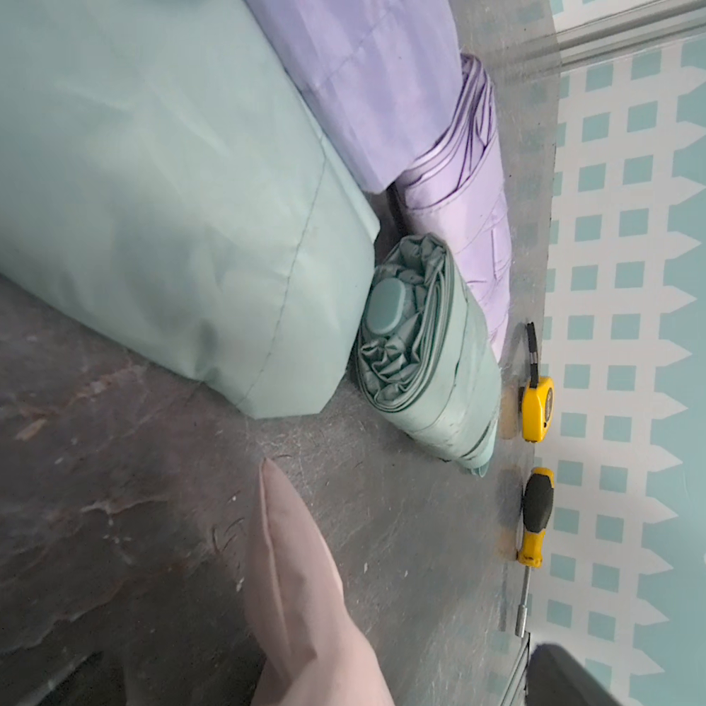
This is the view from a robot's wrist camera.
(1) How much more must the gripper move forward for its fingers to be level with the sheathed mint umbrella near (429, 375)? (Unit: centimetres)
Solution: I'd say 10.0 cm.
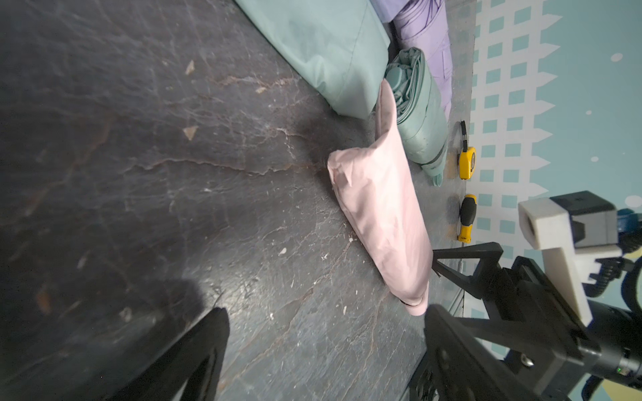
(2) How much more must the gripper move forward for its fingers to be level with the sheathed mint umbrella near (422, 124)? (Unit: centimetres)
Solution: I'd say 14.8 cm.
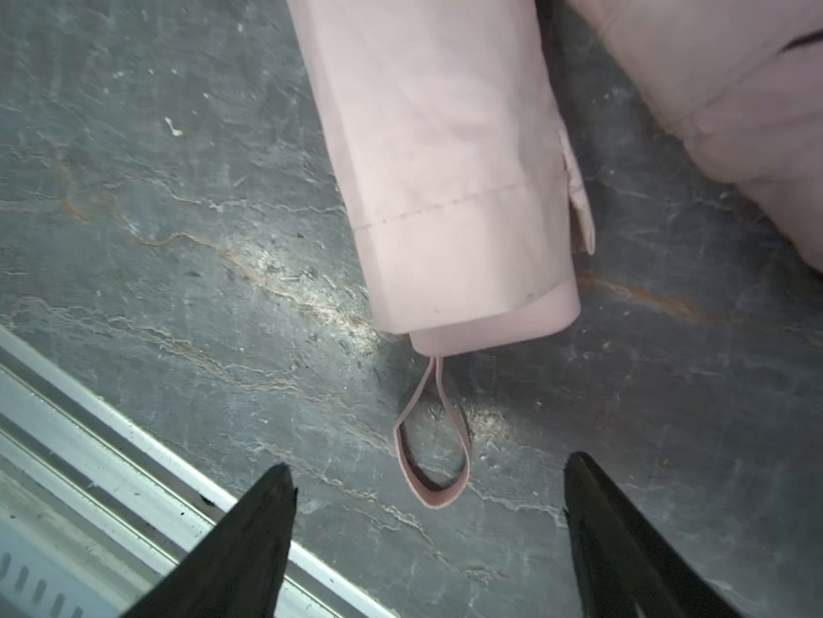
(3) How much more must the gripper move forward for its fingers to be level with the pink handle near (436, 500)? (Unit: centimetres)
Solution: I'd say 3.1 cm.
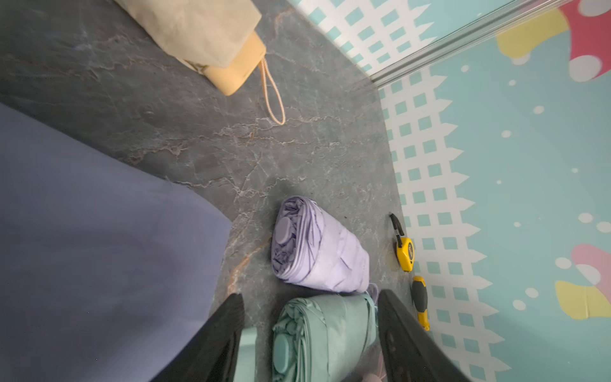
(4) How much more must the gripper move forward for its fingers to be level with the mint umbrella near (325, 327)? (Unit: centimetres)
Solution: I'd say 4.5 cm.
